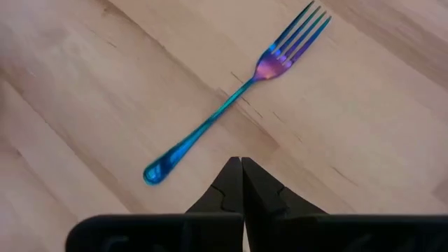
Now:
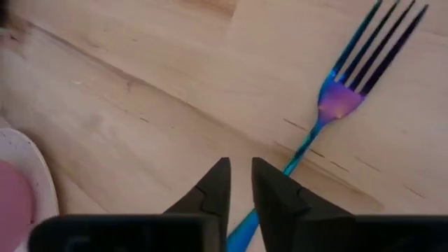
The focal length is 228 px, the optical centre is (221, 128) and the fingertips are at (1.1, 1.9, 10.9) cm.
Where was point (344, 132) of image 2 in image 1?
[268, 90]
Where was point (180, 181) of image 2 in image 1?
[132, 105]
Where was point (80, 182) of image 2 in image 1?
[21, 88]
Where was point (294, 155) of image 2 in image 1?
[230, 99]
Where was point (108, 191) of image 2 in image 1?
[53, 103]
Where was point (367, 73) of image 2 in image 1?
[292, 52]
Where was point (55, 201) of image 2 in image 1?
out of view
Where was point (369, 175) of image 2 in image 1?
[276, 123]
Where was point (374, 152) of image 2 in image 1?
[283, 108]
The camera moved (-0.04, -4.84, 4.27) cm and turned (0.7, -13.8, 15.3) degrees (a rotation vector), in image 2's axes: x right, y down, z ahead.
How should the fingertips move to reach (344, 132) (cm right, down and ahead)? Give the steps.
In image 1: (268, 90)
Lens distortion: small
Corrected for the turn = (268, 90) rotated by (-0.7, 13.8, -15.3) degrees = (316, 70)
Parallax in y = 70 - 132 = -62 px
Pixels from centre = 70 - 128 = -58 px
Depth = (focal length * move down - pixels from centre * move ahead) / parallax = (228 * (-4.84) - (-58) * 4.27) / (-62) = (-1103.52 - (-247.66)) / (-62) = -855.86 / (-62) = 13.8 cm
Right of the camera = (x - centre x) * depth / focal length = (344 - 221) * 13.8 / 228 = 7.4 cm
Down from the camera = (y - centre y) * depth / focal length = (132 - 128) * 13.8 / 228 = 0.2 cm
Offset = (right, down, depth) - fingertips = (7.4, 0.2, 13.8) - (1.1, 1.9, 10.9) = (6.3, -1.7, 2.9) cm
Between the fingers? no
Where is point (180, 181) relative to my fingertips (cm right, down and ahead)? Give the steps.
In image 1: (132, 105)
Lens distortion: small
Corrected for the turn = (132, 105) rotated by (-0.7, 13.8, -15.3) degrees = (188, 125)
Parallax in y = 125 - 181 = -56 px
Pixels from centre = 125 - 128 = -3 px
Depth = (focal length * move down - pixels from centre * move ahead) / parallax = (228 * (-4.84) - (-3) * 4.27) / (-56) = (-1103.52 - (-12.81)) / (-56) = -1090.71 / (-56) = 19.5 cm
Right of the camera = (x - centre x) * depth / focal length = (180 - 221) * 19.5 / 228 = -3.5 cm
Down from the camera = (y - centre y) * depth / focal length = (181 - 128) * 19.5 / 228 = 4.5 cm
Offset = (right, down, depth) - fingertips = (-3.5, 4.5, 19.5) - (1.1, 1.9, 10.9) = (-4.6, 2.6, 8.6) cm
Between the fingers? no
